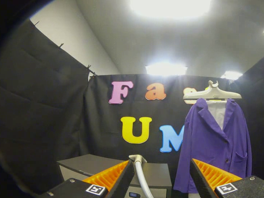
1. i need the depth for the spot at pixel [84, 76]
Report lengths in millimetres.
Approx. 1331 mm
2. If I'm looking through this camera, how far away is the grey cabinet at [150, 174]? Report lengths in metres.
Approx. 0.432 m
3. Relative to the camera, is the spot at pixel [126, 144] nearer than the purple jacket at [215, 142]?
Nope
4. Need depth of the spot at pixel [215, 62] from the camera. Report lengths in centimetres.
Approx. 222.2 cm
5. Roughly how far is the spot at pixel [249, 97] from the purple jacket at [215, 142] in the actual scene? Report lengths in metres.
Approx. 0.883 m
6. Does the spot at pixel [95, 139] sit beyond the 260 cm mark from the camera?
Nope
